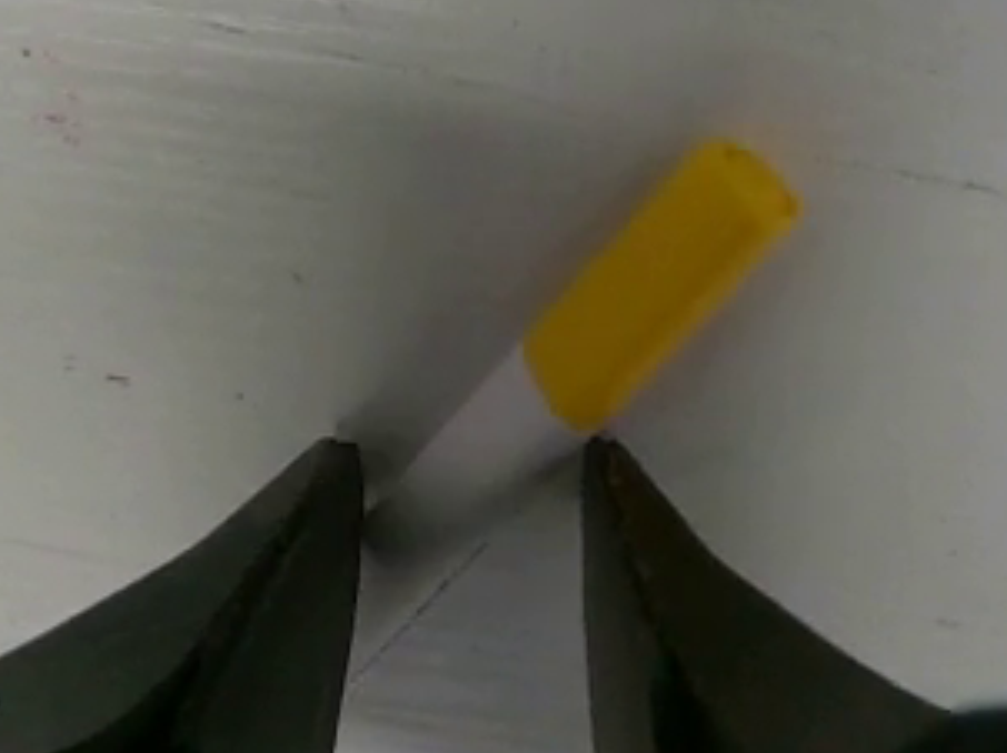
Prompt: The pale-yellow marker seen at column 718, row 211: how wide? Measure in cm. Answer in a sentence.
Response: The estimated width of the pale-yellow marker seen at column 718, row 211 is 1.2 cm.

Prompt: What distance is the pale-yellow marker seen at column 718, row 211 from the camera at? Measure in cm. Answer in a sentence.
Response: Along the camera's viewing axis, the pale-yellow marker seen at column 718, row 211 is 12.7 cm out.

